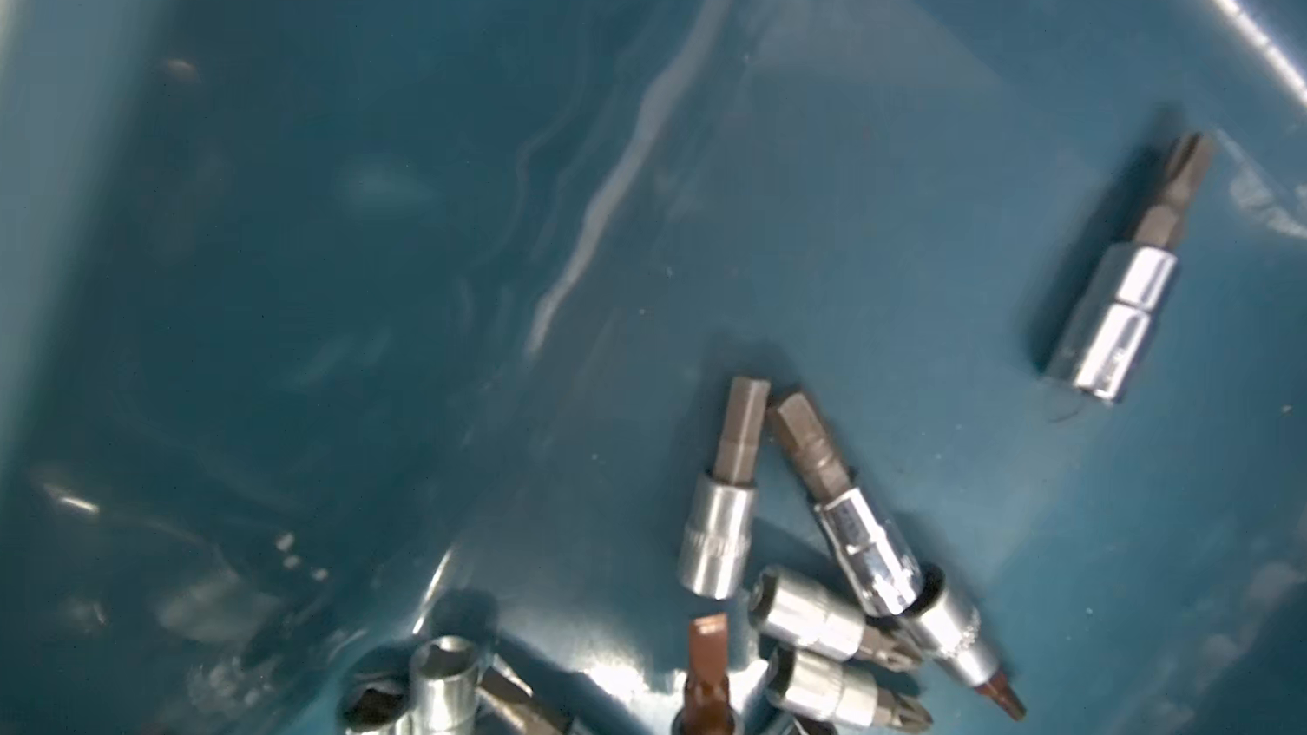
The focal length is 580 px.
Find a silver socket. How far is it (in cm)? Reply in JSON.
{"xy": [723, 505], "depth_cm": 9.4}
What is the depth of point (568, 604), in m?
0.10
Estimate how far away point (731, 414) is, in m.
0.09
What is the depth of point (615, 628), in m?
0.10
